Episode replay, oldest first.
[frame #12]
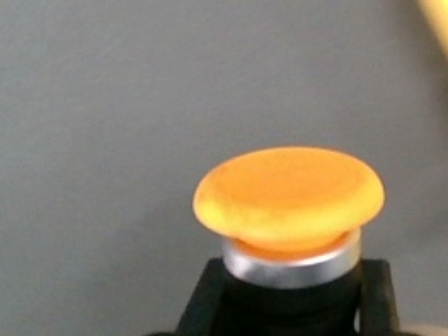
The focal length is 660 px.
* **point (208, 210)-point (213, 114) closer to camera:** point (208, 210)
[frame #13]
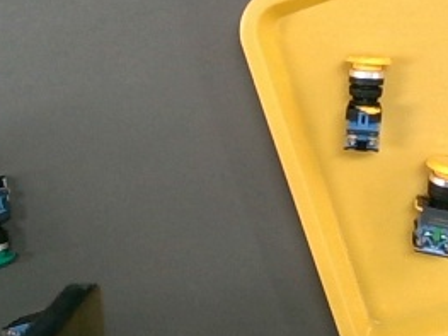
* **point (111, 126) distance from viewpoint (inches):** 24.6
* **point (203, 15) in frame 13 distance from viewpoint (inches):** 22.9
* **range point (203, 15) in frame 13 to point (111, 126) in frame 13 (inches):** 5.2
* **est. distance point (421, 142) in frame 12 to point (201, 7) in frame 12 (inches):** 4.1
